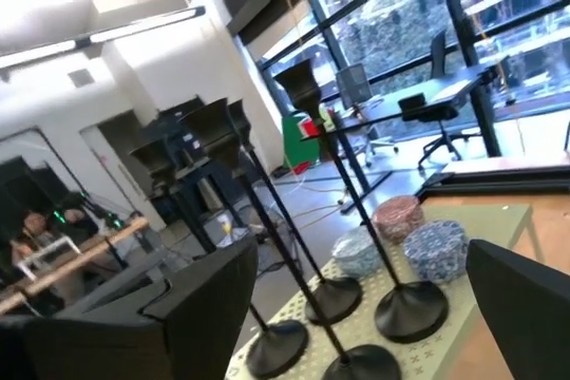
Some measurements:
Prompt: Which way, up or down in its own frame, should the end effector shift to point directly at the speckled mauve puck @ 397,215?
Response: Down

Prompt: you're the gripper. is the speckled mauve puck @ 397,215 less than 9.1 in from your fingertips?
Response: No

